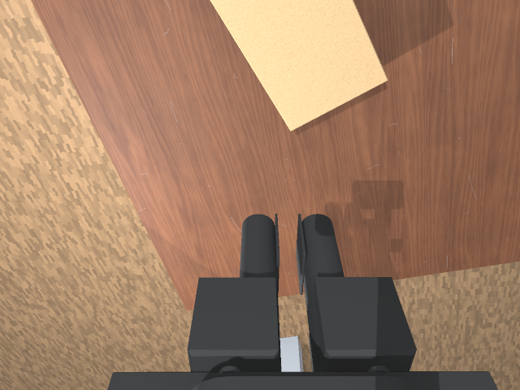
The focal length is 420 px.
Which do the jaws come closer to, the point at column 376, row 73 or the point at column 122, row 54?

The point at column 376, row 73 is the nearer one.

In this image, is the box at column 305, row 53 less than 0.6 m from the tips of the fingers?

yes

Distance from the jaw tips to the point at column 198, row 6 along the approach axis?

The point at column 198, row 6: 0.309 m.

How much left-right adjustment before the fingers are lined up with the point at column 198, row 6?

0.068 m left, roughly.

